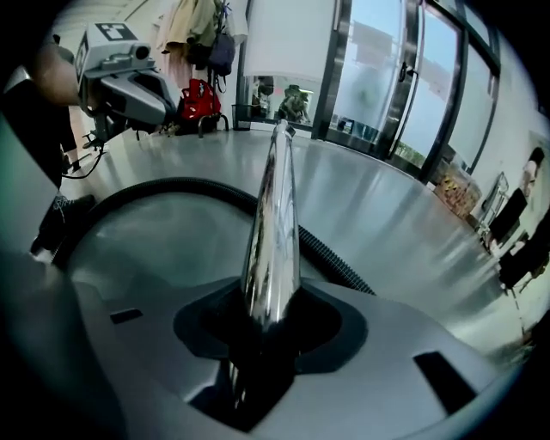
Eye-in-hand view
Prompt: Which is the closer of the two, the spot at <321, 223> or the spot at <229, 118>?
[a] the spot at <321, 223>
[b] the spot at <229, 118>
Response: [a] the spot at <321, 223>

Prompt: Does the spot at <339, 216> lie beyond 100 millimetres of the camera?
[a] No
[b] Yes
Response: [b] Yes

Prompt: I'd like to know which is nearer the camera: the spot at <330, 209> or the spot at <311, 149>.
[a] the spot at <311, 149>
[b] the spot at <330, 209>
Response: [b] the spot at <330, 209>

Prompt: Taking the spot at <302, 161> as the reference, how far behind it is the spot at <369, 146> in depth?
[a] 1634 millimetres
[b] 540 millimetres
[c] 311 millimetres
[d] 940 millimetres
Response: [b] 540 millimetres

